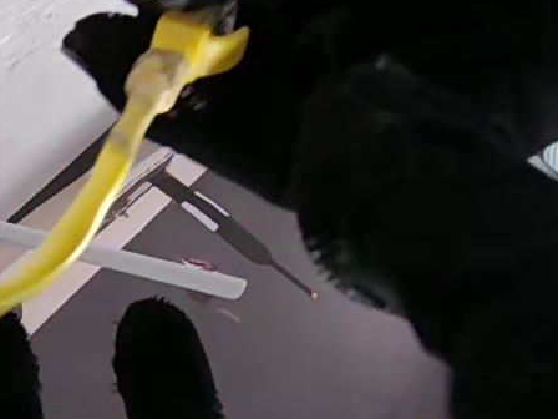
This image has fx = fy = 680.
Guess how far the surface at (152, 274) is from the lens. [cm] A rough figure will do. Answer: 32
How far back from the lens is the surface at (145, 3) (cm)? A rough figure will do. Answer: 13
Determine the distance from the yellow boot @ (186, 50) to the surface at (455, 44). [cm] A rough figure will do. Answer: 5
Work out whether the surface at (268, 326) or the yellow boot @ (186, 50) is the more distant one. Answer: surface at (268, 326)
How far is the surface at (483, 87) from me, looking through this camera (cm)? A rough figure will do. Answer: 14
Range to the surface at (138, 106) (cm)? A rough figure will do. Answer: 13
